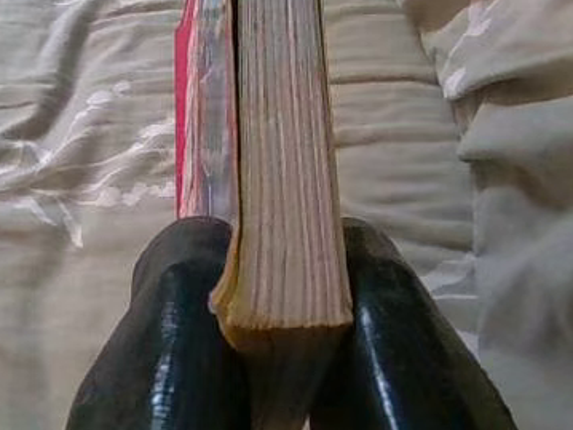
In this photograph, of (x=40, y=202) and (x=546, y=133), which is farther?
(x=40, y=202)

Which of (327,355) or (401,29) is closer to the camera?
(327,355)

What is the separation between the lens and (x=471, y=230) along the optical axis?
0.352m

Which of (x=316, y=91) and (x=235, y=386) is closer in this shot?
(x=235, y=386)

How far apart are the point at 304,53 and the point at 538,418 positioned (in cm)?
22.5

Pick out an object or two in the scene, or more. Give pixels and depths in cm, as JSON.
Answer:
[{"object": "book", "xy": [280, 130], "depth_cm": 8.2}]

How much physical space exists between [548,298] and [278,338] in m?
0.229

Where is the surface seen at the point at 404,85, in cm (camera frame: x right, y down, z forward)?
(7.8, -8.8, 43.8)

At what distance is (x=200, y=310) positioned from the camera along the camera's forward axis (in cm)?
6.5

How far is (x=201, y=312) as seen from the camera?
65mm

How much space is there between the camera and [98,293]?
32.8 centimetres

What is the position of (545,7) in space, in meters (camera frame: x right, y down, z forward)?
(0.132, -0.107, 0.337)

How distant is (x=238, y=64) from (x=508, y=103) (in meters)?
0.269

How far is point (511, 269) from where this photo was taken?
11.88 inches

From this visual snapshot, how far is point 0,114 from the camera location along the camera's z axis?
1.348ft

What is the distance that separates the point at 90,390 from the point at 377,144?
14.05 inches

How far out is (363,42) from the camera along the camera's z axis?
46.6cm

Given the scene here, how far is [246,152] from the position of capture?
7.9 cm
